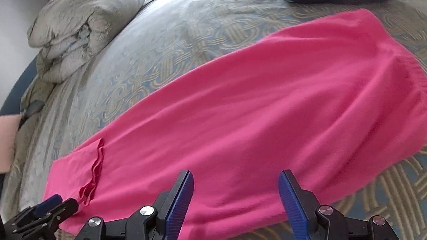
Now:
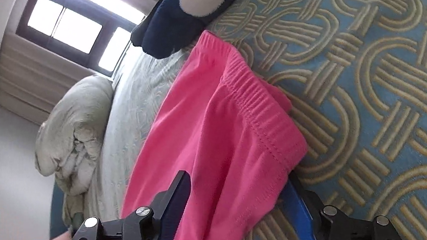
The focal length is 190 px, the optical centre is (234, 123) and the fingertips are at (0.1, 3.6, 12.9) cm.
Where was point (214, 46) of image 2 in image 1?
[374, 26]
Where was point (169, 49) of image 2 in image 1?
out of view
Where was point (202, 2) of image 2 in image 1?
out of view
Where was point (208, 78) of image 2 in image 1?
[350, 40]
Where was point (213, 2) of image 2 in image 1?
out of view
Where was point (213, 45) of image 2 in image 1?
[374, 24]
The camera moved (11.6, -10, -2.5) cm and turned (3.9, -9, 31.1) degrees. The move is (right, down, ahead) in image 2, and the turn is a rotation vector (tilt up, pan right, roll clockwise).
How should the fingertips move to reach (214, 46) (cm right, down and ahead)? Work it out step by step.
Same point in image 1: (374, 26)
Lens distortion: too large to triangulate
Estimated depth ≈ 16.9 cm
Right of the camera ≈ -1.9 cm
Down from the camera ≈ -7.3 cm
Offset = (right, down, depth) - fingertips = (-1.9, -7.3, 16.9) - (0.1, 3.6, 12.9) = (-2.0, -10.9, 4.0) cm
Would closing now pinch that exact spot? no
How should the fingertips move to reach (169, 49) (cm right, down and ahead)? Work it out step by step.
Same point in image 1: out of view, so can't triangulate
Estimated depth ≈ 27.5 cm
Right of the camera ≈ -10.4 cm
Down from the camera ≈ -11.8 cm
Offset = (right, down, depth) - fingertips = (-10.4, -11.8, 27.5) - (0.1, 3.6, 12.9) = (-10.5, -15.4, 14.6) cm
Would closing now pinch that exact spot? no
